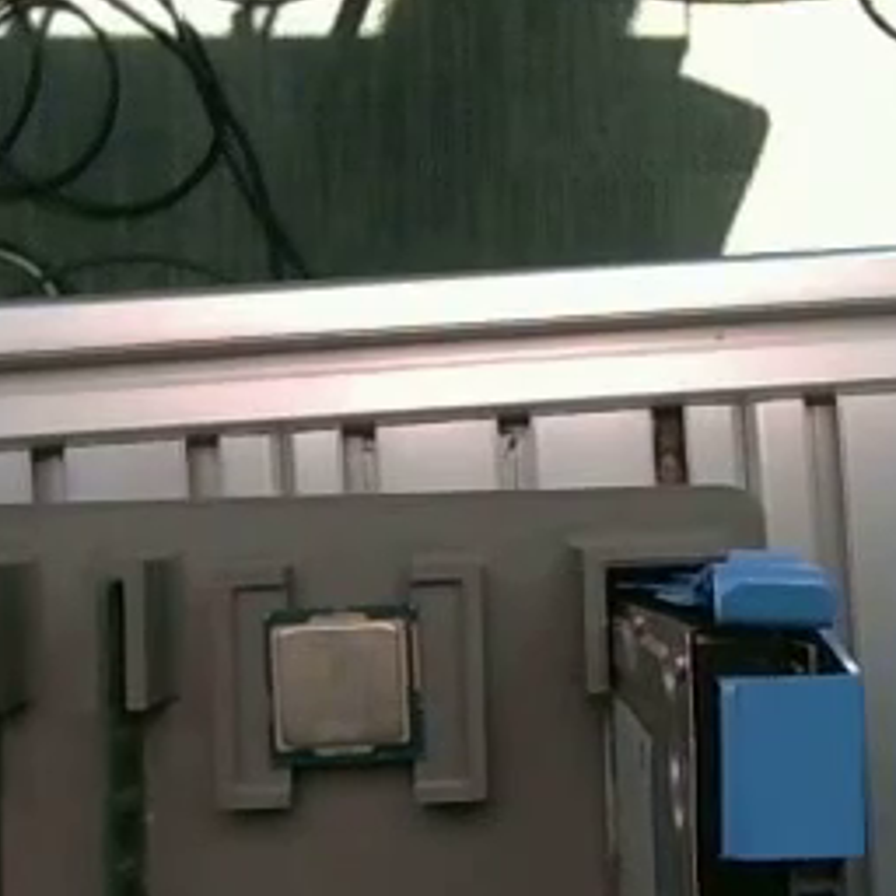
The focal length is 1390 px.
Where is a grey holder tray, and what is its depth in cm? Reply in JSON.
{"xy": [61, 778], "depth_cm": 34.0}
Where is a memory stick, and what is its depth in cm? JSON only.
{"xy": [127, 852], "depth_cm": 32.6}
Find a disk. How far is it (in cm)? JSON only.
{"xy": [701, 778], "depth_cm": 20.1}
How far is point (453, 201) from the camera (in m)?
1.208
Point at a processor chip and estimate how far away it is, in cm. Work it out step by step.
Pixel: (341, 684)
Edges: (341, 610), (341, 757)
Size in the image = 757 - 610 = 147 px
Actual size: about 3.5 cm
Distance = focal length * actual size / size in the image = 1390 * 3.5 / 147 = 33.1 cm
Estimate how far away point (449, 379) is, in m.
0.358
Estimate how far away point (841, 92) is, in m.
1.224
